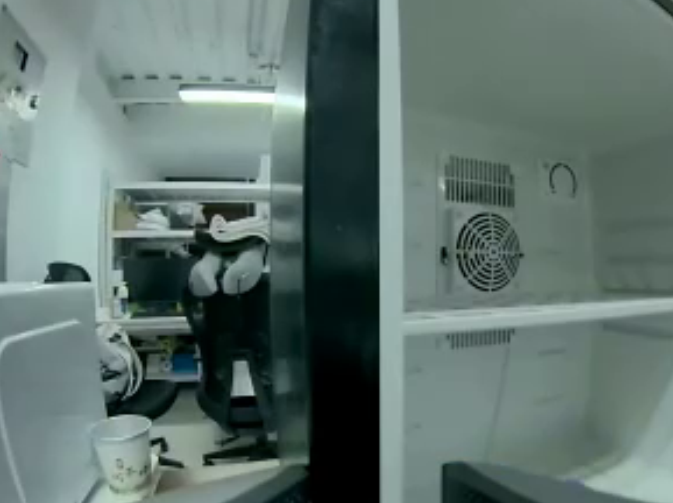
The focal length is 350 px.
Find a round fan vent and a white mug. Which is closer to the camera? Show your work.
Round fan vent: at (483, 252), depth: about 33.9 cm
White mug: at (129, 452), depth: about 29.1 cm
Comparison: 29.1 < 33.9
Closer: white mug
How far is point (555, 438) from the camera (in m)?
0.399
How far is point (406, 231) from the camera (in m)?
0.325
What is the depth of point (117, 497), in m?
0.294
